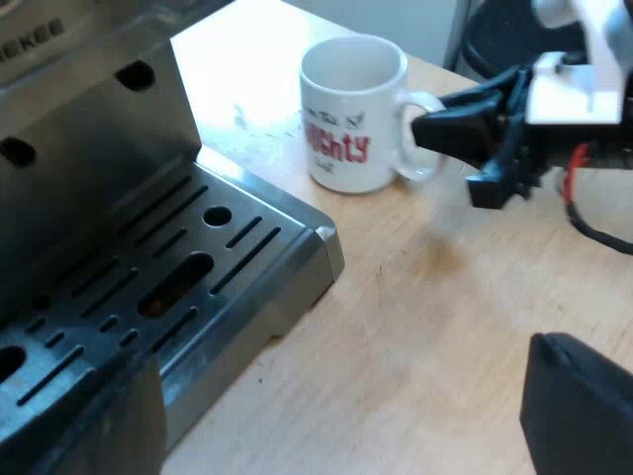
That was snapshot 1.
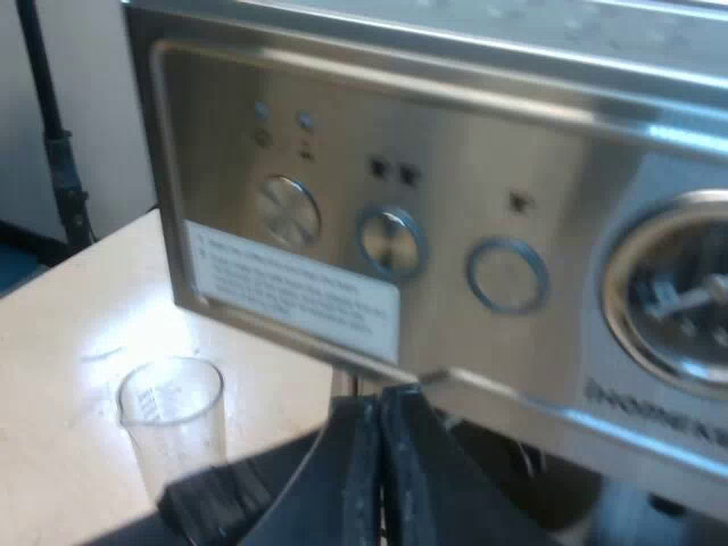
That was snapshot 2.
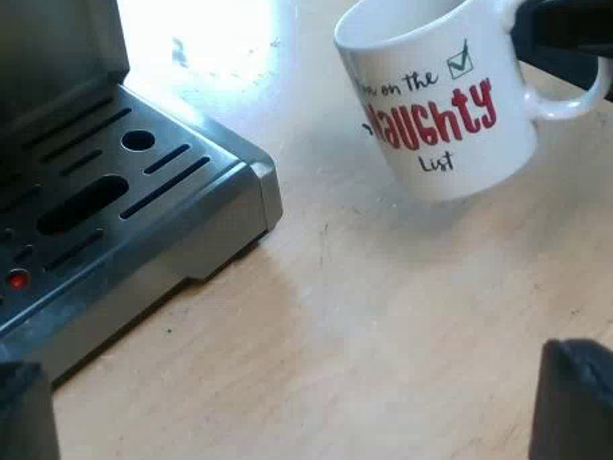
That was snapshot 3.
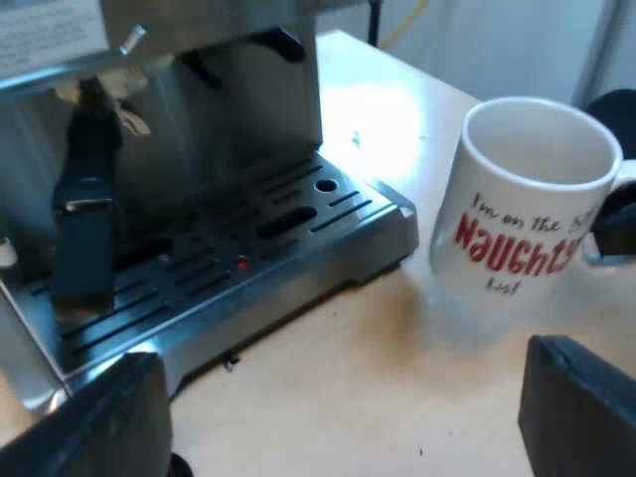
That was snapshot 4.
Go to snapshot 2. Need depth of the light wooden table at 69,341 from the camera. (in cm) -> 56 cm.
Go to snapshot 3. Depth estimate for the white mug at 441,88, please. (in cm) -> 39 cm.
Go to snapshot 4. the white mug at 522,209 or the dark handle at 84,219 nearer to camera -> The dark handle.
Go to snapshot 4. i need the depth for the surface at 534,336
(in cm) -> 11 cm.
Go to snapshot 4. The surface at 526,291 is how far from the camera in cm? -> 34 cm.
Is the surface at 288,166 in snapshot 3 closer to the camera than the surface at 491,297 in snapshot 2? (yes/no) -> No.
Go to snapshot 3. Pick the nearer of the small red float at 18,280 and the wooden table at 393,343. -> The small red float.
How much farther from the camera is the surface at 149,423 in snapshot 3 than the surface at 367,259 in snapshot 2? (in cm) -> 22 cm.
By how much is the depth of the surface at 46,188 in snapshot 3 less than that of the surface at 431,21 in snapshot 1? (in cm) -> 90 cm.
